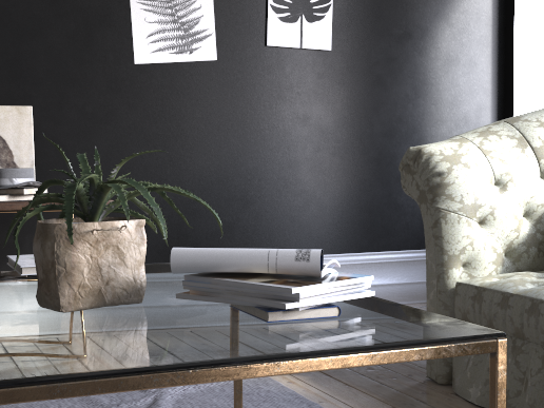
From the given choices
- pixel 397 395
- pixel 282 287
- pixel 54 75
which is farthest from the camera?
pixel 54 75

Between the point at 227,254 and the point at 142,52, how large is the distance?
10.8ft

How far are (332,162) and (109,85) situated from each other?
54.2 inches

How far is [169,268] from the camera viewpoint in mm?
2814

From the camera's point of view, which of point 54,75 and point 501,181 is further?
point 54,75

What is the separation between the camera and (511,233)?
3691 mm

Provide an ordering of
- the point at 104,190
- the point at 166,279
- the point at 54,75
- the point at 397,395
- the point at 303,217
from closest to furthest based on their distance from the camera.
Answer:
1. the point at 104,190
2. the point at 166,279
3. the point at 397,395
4. the point at 54,75
5. the point at 303,217

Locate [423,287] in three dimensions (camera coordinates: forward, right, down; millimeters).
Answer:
(5718, 930, 512)

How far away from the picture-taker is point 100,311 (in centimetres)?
202

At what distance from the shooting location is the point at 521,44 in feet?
19.2

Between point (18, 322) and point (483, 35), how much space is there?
4.54 metres

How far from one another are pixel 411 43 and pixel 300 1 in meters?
0.77

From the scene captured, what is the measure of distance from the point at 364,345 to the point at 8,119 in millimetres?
3277

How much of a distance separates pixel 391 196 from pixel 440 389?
2.20m

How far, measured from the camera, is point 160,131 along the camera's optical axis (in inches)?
200

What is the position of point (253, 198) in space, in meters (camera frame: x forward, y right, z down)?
(5.31, -0.10, -0.03)

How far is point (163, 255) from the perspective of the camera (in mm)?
5126

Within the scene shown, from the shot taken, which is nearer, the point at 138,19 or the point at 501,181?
the point at 501,181

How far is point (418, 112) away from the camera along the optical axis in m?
5.69

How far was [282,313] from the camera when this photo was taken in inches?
73.2

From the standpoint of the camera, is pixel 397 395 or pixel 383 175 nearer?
pixel 397 395

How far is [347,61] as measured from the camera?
18.0 feet

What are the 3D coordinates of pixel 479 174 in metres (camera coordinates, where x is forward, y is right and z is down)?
(3.68, 0.82, -0.12)
